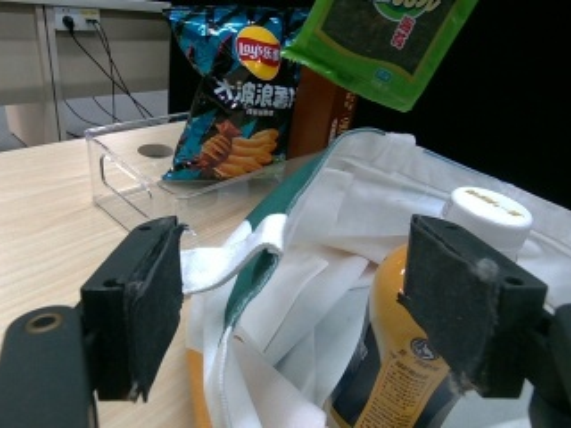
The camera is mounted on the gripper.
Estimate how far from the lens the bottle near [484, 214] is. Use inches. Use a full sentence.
The distance from the camera to the bottle near [484, 214] is 5.6 in.
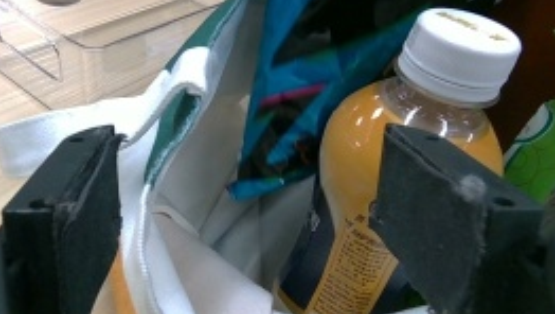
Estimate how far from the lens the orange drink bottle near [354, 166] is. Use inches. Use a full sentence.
The distance from the camera to the orange drink bottle near [354, 166] is 6.3 in.
